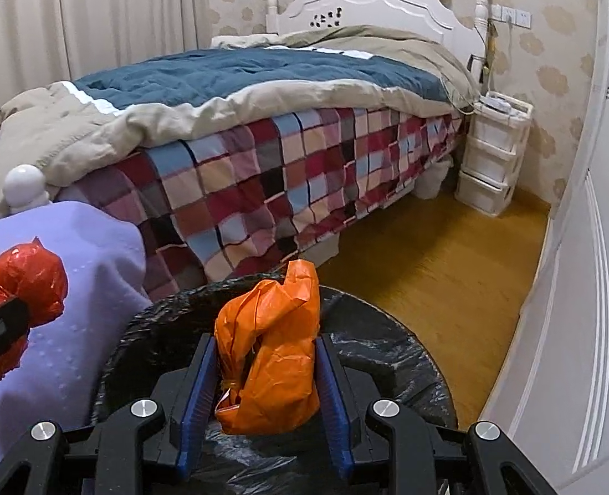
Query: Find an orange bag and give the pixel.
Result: x=269, y=351
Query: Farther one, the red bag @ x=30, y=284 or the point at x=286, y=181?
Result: The point at x=286, y=181, by depth.
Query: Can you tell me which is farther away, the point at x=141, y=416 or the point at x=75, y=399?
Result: The farther one is the point at x=75, y=399.
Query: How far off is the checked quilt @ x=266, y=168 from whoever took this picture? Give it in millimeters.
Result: Roughly 668 millimetres.
